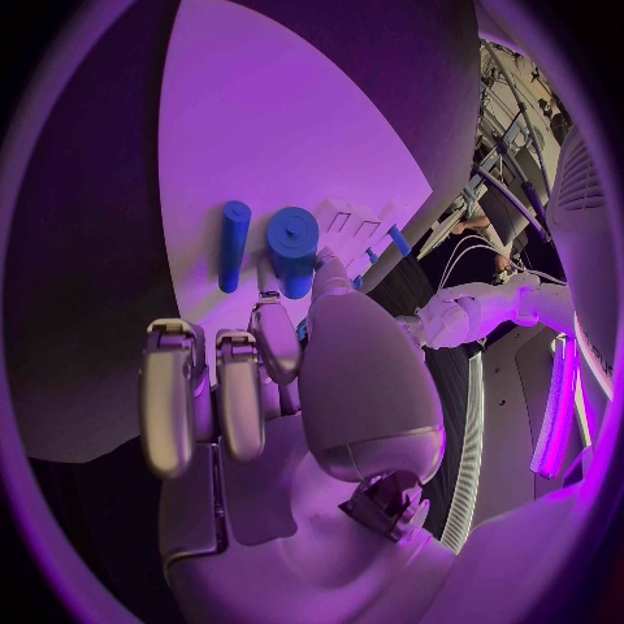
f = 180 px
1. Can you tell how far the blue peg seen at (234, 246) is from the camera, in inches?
3.4
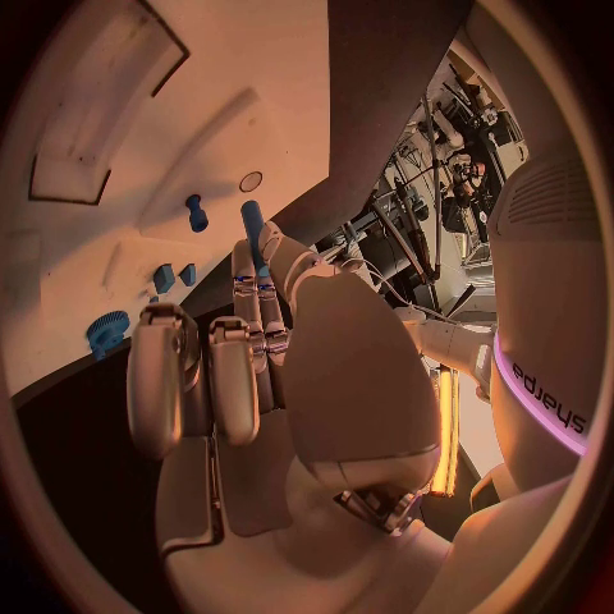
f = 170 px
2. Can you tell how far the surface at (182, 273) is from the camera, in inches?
7.1
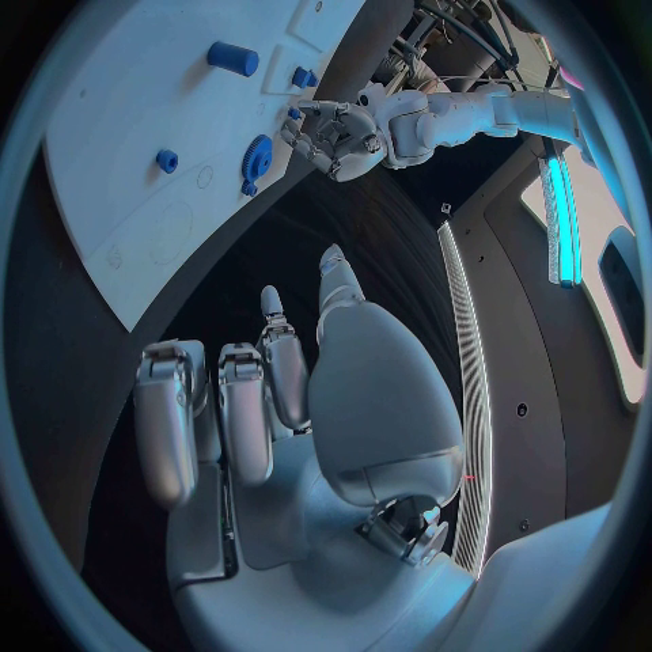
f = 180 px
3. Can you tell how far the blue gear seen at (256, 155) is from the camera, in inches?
8.1
